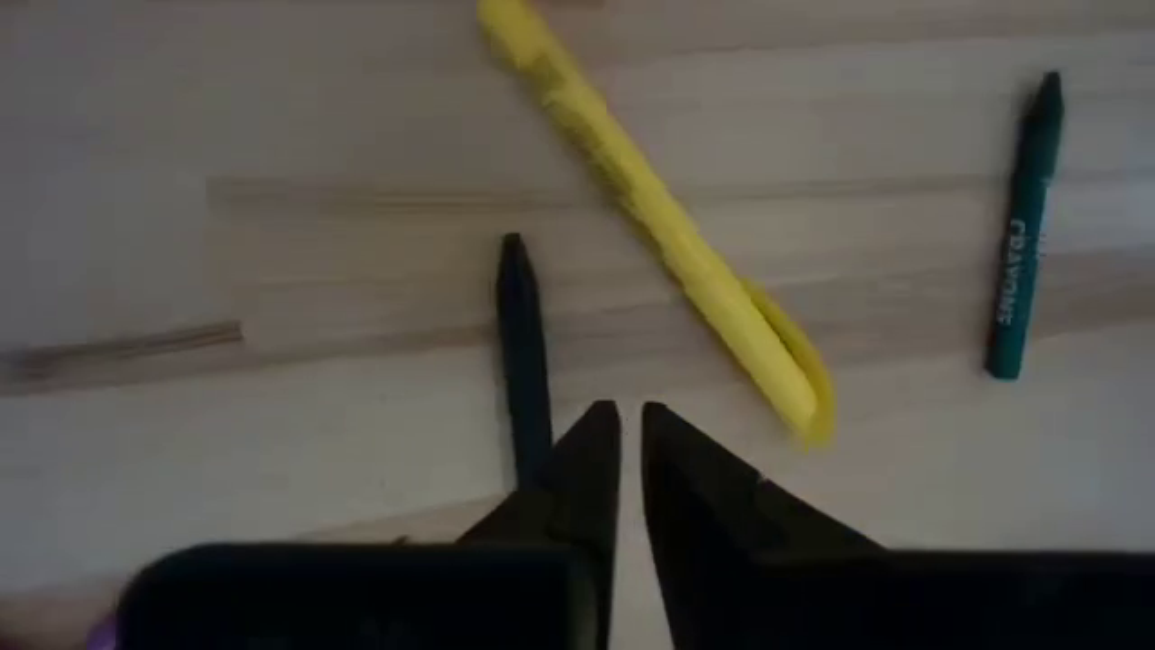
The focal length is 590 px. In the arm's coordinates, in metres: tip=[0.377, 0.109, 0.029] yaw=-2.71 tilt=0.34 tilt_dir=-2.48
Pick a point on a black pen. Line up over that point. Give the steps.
Black pen: at (524, 352)
Spot straight below the gripper: (573, 367)
Error right in the picture: about -0.013 m
Error up in the picture: about 0.006 m
Picture right, in the arm's axes = (cos(yaw), sin(yaw)) = (cos(-2.71), sin(-2.71)) = (-0.908, -0.418)
Picture up, in the arm's axes = (-sin(yaw), cos(yaw)) = (0.418, -0.908)
Move = error right * picture right + error up * picture up = -0.013 * (-0.908, -0.418) + 0.006 * (0.418, -0.908) = (0.014, 0.000) m
New position = tip + move = (0.377, 0.109) + (0.014, 0.000) = (0.391, 0.109) m
Length of the move = sqrt(0.014^2 + 0.000^2) = 0.014 m
Lined up already (within 0.02 m)? 0.014 < 0.02, so yes
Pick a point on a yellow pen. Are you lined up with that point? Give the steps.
Yellow pen: at (679, 241)
Spot straight below the gripper: (573, 367)
Error right in the picture: about 0.022 m
Error up in the picture: about 0.032 m
Picture right, in the arm's axes = (cos(yaw), sin(yaw)) = (cos(-2.71), sin(-2.71)) = (-0.908, -0.418)
Picture up, in the arm's axes = (-sin(yaw), cos(yaw)) = (0.418, -0.908)
Move = error right * picture right + error up * picture up = 0.022 * (-0.908, -0.418) + 0.032 * (0.418, -0.908) = (-0.007, -0.038) m
New position = tip + move = (0.377, 0.109) + (-0.007, -0.038) = (0.370, 0.071) m
Length of the move = sqrt((-0.007)^2 + (-0.038)^2) = 0.039 m
Lined up (within 0.02 m)? 0.039 >= 0.02, so no
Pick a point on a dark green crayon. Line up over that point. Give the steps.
Dark green crayon: at (1020, 228)
Spot straight below the gripper: (573, 367)
Error right in the picture: about 0.132 m
Error up in the picture: about 0.031 m
Picture right, in the arm's axes = (cos(yaw), sin(yaw)) = (cos(-2.71), sin(-2.71)) = (-0.908, -0.418)
Picture up, in the arm's axes = (-sin(yaw), cos(yaw)) = (0.418, -0.908)
Move = error right * picture right + error up * picture up = 0.132 * (-0.908, -0.418) + 0.031 * (0.418, -0.908) = (-0.107, -0.083) m
New position = tip + move = (0.377, 0.109) + (-0.107, -0.083) = (0.270, 0.026) m
Length of the move = sqrt((-0.107)^2 + (-0.083)^2) = 0.135 m
Lined up already (within 0.02 m)? 0.135 >= 0.02, so no
